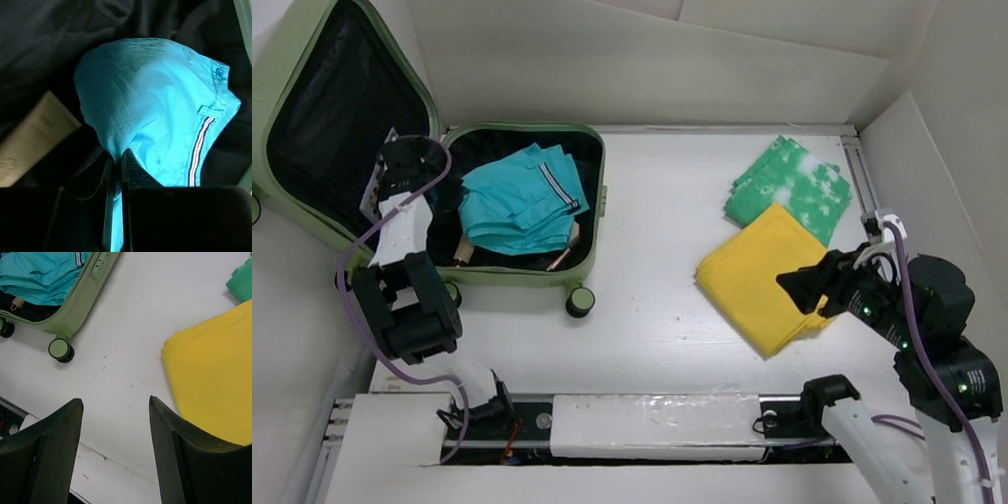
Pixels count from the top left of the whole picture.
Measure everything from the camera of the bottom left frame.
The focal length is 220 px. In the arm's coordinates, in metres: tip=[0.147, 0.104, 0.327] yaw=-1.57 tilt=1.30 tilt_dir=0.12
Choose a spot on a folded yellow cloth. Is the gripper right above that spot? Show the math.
Folded yellow cloth: at (234, 355)
Spot straight below the gripper: (186, 442)
Error right in the image: about 0.108 m
Error up in the image: about 0.139 m
Image right, in the arm's axes = (cos(yaw), sin(yaw)) = (cos(-1.57), sin(-1.57)) = (0.001, -1.000)
Image up, in the arm's axes = (-sin(yaw), cos(yaw)) = (1.000, 0.001)
Move = error right * image right + error up * image up = 0.108 * (0.001, -1.000) + 0.139 * (1.000, 0.001) = (0.139, -0.108) m
New position = tip + move = (0.147, 0.104) + (0.139, -0.108) = (0.286, -0.004) m
Length of the move = sqrt(0.139^2 + (-0.108)^2) = 0.176 m
Lined up (within 0.02 m)? 0.176 >= 0.02, so no
